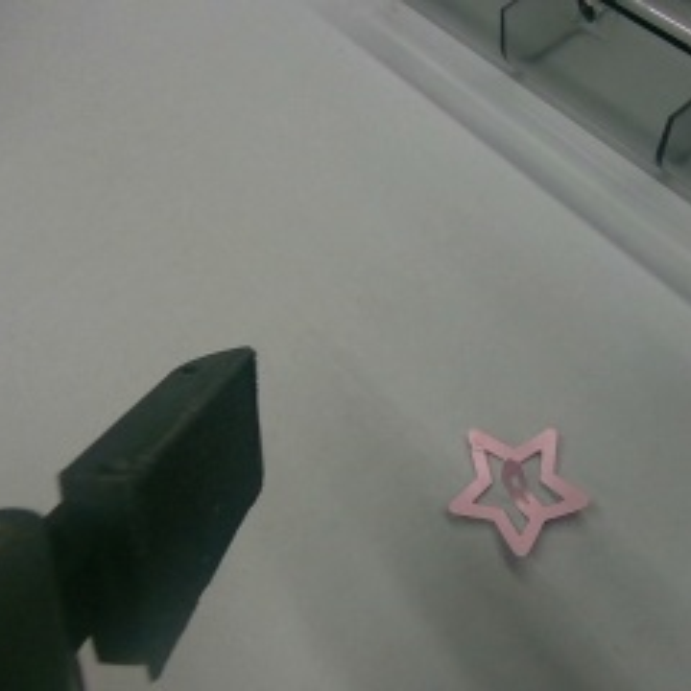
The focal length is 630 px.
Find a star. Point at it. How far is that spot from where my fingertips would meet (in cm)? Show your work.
Where the fingertips would meet: at (486, 381), depth ≈ 11.2 cm
Star: at (542, 511), depth ≈ 13.4 cm
Forward = object depth - fingertip depth = 13.4 - 11.2 = 2.2 cm
Right of the fingertips ≈ 1.4 cm
Down from the fingertips ≈ 2.9 cm
Distance = sqrt(forward^2 + right^2 + down^2) = sqrt(2.2^2 + 1.4^2 + 2.9^2) = 3.9 cm
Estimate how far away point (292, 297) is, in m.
0.17
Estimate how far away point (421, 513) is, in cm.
13.8
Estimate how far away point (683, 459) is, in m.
0.14
